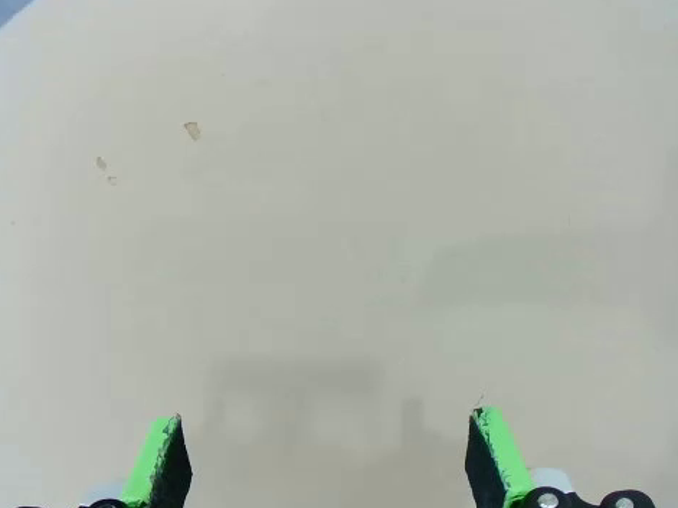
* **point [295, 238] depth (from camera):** 10.3 inches
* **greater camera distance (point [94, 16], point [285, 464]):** point [94, 16]
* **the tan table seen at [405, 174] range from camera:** 10.4 inches
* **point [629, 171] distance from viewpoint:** 9.9 inches
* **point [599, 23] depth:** 10.5 inches
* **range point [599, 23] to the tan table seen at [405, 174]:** 6.3 inches
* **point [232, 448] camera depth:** 9.7 inches
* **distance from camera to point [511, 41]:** 10.6 inches
